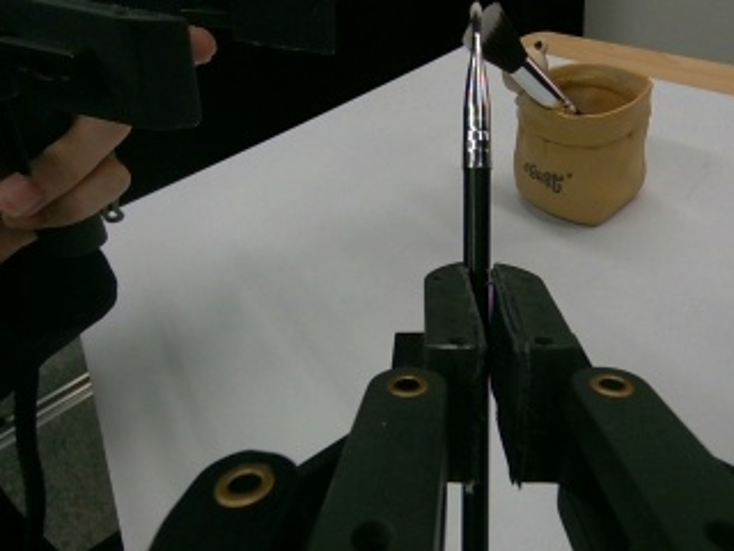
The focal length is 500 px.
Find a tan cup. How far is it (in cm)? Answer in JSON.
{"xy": [579, 152], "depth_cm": 28.8}
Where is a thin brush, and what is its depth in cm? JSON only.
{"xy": [505, 51], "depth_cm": 25.6}
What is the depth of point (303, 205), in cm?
40.7
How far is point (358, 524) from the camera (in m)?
0.047
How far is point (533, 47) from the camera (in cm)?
28.7
